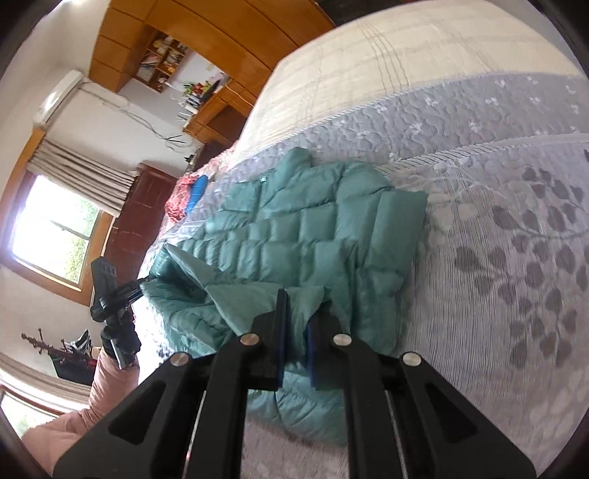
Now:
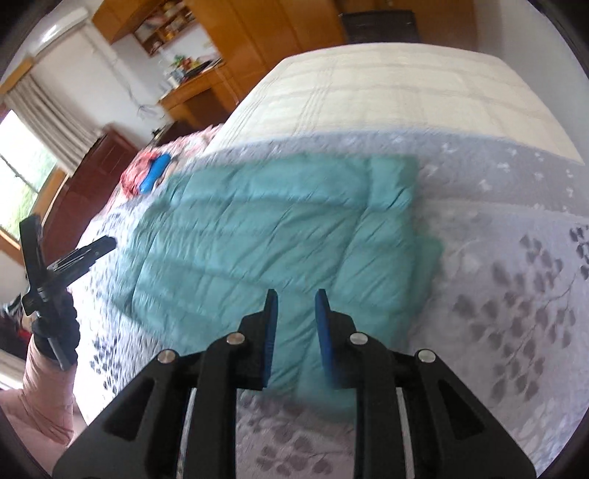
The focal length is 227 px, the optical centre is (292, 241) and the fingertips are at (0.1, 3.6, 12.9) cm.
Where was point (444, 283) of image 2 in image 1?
[441, 236]
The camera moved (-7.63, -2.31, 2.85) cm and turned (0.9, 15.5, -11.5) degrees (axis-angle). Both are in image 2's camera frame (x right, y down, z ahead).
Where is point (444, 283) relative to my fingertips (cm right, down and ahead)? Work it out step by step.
Match in image 1: (441, 236)
Lens distortion: too large to triangulate
Depth ≈ 21.4 cm
Right of the camera ≈ 17.5 cm
Down from the camera ≈ 4.8 cm
From the fingertips = (right, down, depth) - fingertips = (17.5, 4.8, 21.4) - (0.1, 3.6, 12.9) = (17.4, 1.2, 8.5) cm
Is that point where the fingertips would close? no
